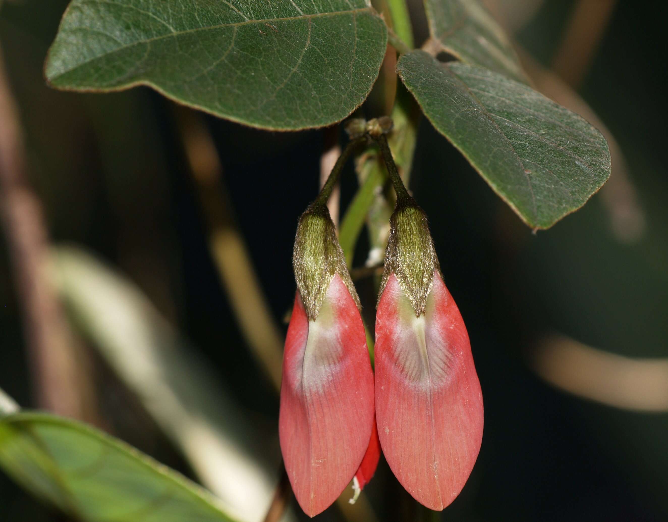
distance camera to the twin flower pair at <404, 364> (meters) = 0.12
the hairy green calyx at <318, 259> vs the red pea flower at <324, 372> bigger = red pea flower
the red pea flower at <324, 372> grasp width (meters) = 0.01
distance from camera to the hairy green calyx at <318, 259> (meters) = 0.13
